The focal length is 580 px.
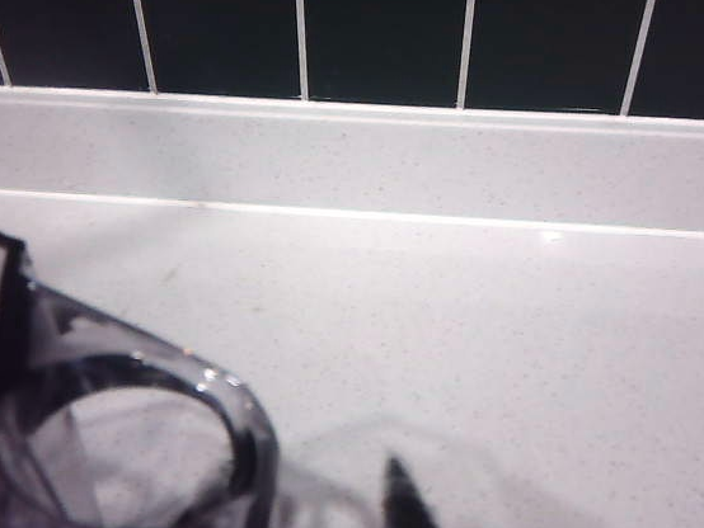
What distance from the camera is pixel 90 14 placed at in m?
0.28

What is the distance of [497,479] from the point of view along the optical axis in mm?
170

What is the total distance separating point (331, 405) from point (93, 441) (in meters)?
0.07

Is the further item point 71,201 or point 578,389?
point 71,201

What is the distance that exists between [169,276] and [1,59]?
15.0 cm

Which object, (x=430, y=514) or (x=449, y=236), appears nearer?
(x=430, y=514)

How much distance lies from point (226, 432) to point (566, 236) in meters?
0.19

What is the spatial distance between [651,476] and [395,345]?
0.302ft

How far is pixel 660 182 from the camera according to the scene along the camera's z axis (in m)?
0.27

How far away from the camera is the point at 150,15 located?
27.4 cm

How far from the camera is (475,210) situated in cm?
29.3

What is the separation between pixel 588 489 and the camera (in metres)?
0.17

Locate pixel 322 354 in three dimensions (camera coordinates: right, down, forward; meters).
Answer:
(-0.011, 0.034, 0.215)

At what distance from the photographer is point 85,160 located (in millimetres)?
306

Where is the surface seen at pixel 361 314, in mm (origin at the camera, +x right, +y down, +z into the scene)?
(4, 20, 236)

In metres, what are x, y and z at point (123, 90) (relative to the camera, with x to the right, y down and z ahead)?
(-0.116, -0.088, 0.296)

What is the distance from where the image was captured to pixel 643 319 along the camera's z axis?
234 mm

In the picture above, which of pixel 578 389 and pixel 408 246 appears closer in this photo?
pixel 578 389

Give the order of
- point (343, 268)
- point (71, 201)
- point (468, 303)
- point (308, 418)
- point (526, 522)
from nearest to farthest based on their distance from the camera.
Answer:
point (526, 522) < point (308, 418) < point (468, 303) < point (343, 268) < point (71, 201)

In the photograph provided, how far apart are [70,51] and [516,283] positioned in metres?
0.24

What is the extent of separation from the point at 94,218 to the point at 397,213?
0.16 metres

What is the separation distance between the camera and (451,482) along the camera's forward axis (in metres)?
0.17

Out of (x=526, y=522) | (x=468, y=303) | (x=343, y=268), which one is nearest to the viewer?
(x=526, y=522)
